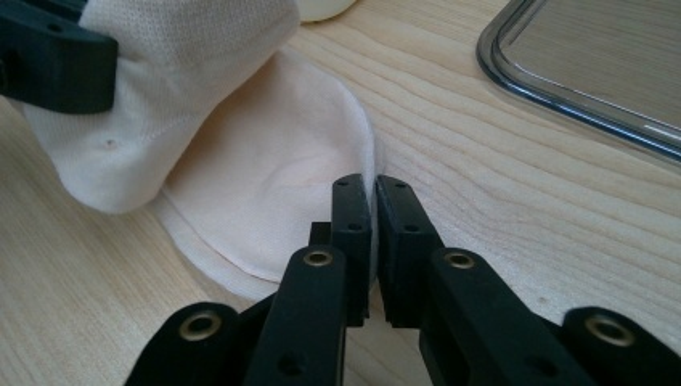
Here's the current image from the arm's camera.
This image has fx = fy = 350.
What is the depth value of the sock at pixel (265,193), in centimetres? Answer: Roughly 11.2 cm.
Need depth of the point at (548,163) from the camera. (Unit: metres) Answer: Around 0.125 m.
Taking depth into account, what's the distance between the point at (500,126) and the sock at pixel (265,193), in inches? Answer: roughly 3.7 in
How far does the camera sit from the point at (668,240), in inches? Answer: It's roughly 4.2 in from the lens.
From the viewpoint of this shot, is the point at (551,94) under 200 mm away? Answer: yes
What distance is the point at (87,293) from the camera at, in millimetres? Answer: That's 123 mm.
